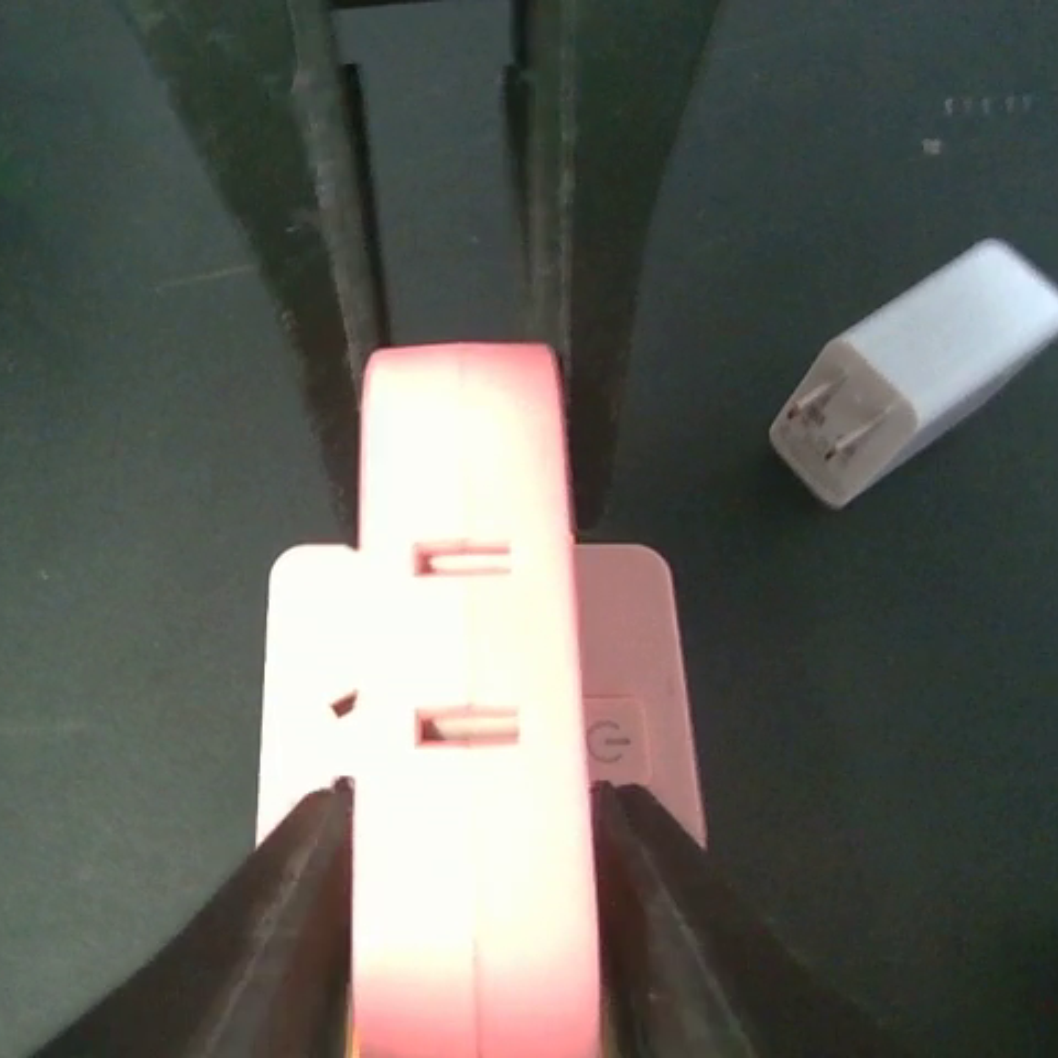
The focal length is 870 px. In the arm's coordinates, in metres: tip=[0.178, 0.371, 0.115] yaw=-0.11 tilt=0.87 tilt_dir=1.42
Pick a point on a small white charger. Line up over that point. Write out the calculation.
Small white charger: pixel (891, 384)
Going straight down, the gripper lands at: (474, 832)
Gap right in the image ~ 0.095 m
Gap up in the image ~ 0.097 m
Image right, in the arm's axes = (cos(yaw), sin(yaw)) = (cos(-0.11), sin(-0.11)) = (0.994, -0.110)
Image up, in the arm's axes = (-sin(yaw), cos(yaw)) = (0.110, 0.994)
Move = gap right * image right + gap up * image up = 0.095 * (0.994, -0.110) + 0.097 * (0.110, 0.994) = (0.105, 0.086) m
Goal = tip + move = (0.178, 0.371) + (0.105, 0.086) = (0.283, 0.457) m
Distance to move = sqrt(0.105**2 + 0.086**2) = 0.136 m
Lined up to begin with (within 0.02 m)? 0.136 >= 0.02, so no
